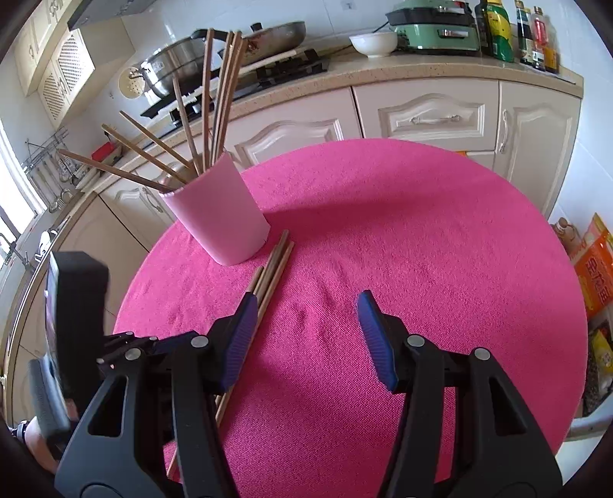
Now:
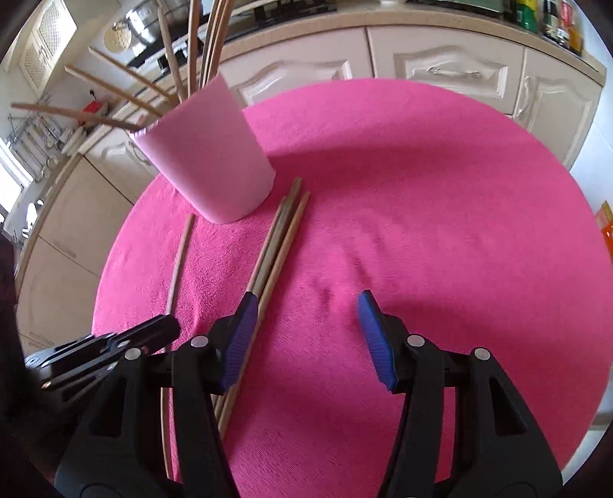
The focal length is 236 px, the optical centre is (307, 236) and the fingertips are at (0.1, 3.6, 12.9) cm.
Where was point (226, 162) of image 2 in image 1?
[231, 218]
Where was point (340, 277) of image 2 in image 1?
[312, 302]
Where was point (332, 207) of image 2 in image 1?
[311, 251]
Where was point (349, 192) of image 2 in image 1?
[327, 238]
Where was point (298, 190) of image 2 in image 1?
[286, 239]
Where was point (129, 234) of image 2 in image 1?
[149, 270]
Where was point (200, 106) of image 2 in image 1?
[212, 177]
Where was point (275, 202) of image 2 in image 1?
[269, 250]
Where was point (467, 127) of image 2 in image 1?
[430, 177]
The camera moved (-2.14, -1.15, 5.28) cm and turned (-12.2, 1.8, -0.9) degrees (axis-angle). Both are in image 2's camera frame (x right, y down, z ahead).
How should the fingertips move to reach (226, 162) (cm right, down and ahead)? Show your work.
Same point in image 1: (231, 218)
Lens distortion: small
Corrected for the turn = (231, 218) rotated by (12.2, -1.8, 0.9) degrees = (220, 164)
Shift in x = 220 − 226 = -6 px, too small to triangulate
Depth ≈ 15.0 cm
Right of the camera ≈ -5.6 cm
Down from the camera ≈ -5.1 cm
From the fingertips = (right, down, depth) − fingertips = (-5.6, -5.1, 15.0) − (0.1, 3.6, 12.9) = (-5.7, -8.7, 2.1) cm
Would the fingertips close on that exact spot? no
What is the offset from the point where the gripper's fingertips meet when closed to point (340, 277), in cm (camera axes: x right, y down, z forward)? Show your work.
Same point in image 1: (312, 302)
Lens distortion: small
Corrected for the turn = (312, 302) rotated by (12.2, -1.8, 0.9) degrees = (304, 250)
Shift in x = 304 − 340 = -36 px
Pixels from centre = 304 − 307 = -3 px
Depth = (focal length × move right − pixels from centre × move ahead) / shift = (236 × (-2.14) − (-3) × 5.28) / (-36) = (-505.04 − (-15.84)) / (-36) = -489.2 / (-36) = 13.6 cm
Right of the camera = (x − centre x) × depth / focal length = (340 − 307) × 13.6 / 236 = 1.9 cm
Down from the camera = (y − centre y) × depth / focal length = (277 − 236) × 13.6 / 236 = 2.4 cm
From the fingertips = (right, down, depth) − fingertips = (1.9, 2.4, 13.6) − (0.1, 3.6, 12.9) = (1.8, -1.2, 0.7) cm
Would the fingertips close on that exact spot? maybe
